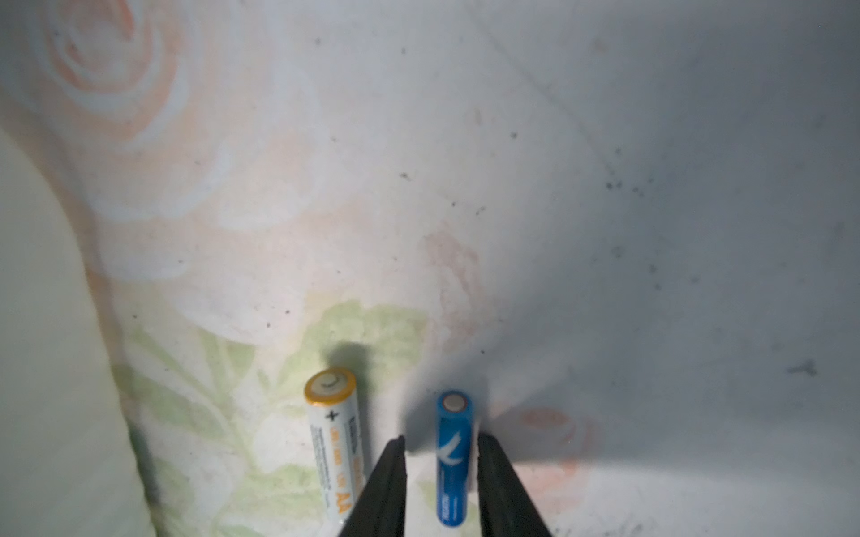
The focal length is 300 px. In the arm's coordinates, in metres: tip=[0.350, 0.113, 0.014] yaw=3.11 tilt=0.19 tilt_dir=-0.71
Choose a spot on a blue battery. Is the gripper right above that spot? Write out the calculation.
Blue battery: pixel (451, 464)
Where the gripper would land: (434, 448)
Gap right in the picture ≈ 0.006 m
Gap up in the picture ≈ 0.003 m
Picture right, in the arm's axes = (cos(yaw), sin(yaw)) = (cos(3.11), sin(3.11)) = (-1.000, 0.032)
Picture up, in the arm's axes = (-sin(yaw), cos(yaw)) = (-0.032, -1.000)
Move = gap right × picture right + gap up × picture up = 0.006 × (-1.000, 0.032) + 0.003 × (-0.032, -1.000) = (-0.006, -0.003) m
New position = tip + move = (0.350, 0.113) + (-0.006, -0.003) = (0.344, 0.110) m
Length of the move = √((-0.006)² + (-0.003)²) = 0.007 m
Lined up (within 0.02 m)? 0.007 < 0.02, so yes
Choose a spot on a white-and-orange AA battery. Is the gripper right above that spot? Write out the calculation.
White-and-orange AA battery: pixel (336, 441)
Where the gripper would land: (434, 448)
Gap right in the picture ≈ -0.027 m
Gap up in the picture ≈ 0.008 m
Picture right, in the arm's axes = (cos(yaw), sin(yaw)) = (cos(3.11), sin(3.11)) = (-1.000, 0.032)
Picture up, in the arm's axes = (-sin(yaw), cos(yaw)) = (-0.032, -1.000)
Move = gap right × picture right + gap up × picture up = -0.027 × (-1.000, 0.032) + 0.008 × (-0.032, -1.000) = (0.027, -0.009) m
New position = tip + move = (0.350, 0.113) + (0.027, -0.009) = (0.377, 0.104) m
Length of the move = √(0.027² + (-0.009)²) = 0.028 m
Lined up (within 0.02 m)? 0.028 ≥ 0.02, so no
